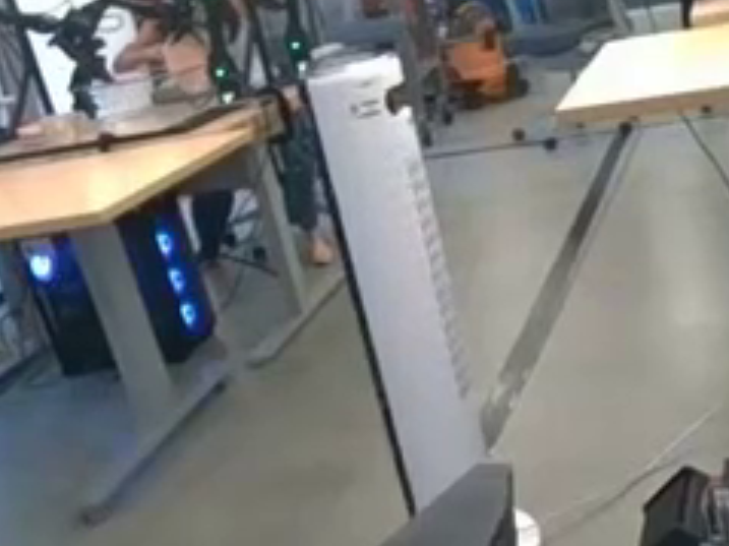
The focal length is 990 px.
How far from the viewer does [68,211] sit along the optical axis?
7.091ft

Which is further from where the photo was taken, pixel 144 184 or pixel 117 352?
pixel 117 352

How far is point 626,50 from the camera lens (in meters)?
2.014

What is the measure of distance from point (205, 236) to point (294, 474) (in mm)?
1516

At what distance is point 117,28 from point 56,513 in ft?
5.175

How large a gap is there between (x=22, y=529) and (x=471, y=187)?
8.351 feet

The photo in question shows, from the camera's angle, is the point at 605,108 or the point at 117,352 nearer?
the point at 605,108

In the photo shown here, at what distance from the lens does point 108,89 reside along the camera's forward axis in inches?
127.14

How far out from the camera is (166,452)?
8.594 ft

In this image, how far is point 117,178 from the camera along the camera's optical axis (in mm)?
2373

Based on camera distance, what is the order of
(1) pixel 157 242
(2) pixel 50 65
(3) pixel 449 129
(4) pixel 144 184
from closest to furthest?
(4) pixel 144 184, (1) pixel 157 242, (2) pixel 50 65, (3) pixel 449 129

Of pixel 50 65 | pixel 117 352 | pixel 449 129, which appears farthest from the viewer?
pixel 449 129

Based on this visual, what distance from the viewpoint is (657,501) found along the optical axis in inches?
47.21

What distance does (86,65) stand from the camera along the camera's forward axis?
3180 millimetres

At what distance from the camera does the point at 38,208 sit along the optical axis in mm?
2273

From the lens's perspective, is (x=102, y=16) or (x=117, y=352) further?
(x=102, y=16)

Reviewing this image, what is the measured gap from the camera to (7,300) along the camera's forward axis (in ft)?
11.229

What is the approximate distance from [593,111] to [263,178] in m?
1.701

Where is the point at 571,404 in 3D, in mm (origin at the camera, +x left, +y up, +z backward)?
(-496, -313, -2303)

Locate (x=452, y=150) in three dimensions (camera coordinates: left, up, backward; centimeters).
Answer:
(-46.4, 61.4, -505.4)

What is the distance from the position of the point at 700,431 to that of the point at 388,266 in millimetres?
911

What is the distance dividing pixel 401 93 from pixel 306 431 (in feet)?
3.987

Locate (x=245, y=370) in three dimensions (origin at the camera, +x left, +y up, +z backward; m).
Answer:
(0.334, -0.289, -2.981)
